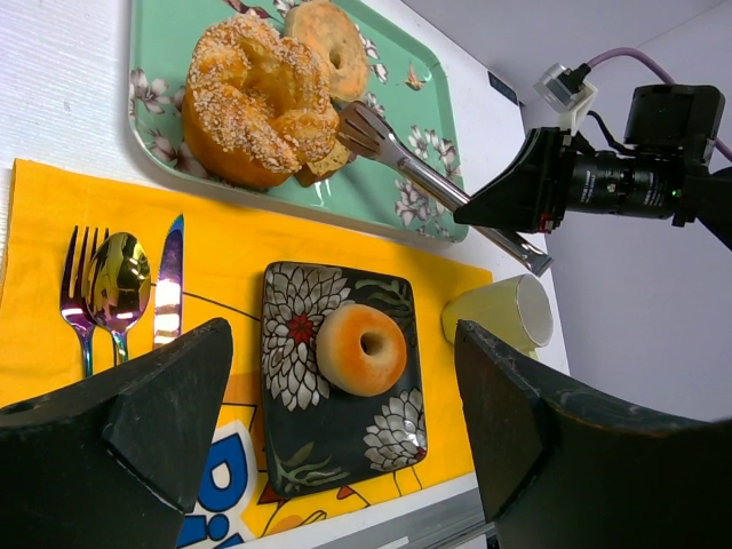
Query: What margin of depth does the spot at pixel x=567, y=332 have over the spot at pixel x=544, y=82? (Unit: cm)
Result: 43.9
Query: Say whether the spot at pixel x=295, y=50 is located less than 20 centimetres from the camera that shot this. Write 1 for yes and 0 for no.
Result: 0
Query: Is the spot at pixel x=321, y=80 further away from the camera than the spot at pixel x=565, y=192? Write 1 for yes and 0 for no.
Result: 0
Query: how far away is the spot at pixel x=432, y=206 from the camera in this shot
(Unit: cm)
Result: 60.3
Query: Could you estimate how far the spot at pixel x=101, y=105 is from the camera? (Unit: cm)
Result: 33.8
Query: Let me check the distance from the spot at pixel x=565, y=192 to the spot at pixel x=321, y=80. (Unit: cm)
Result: 24.2
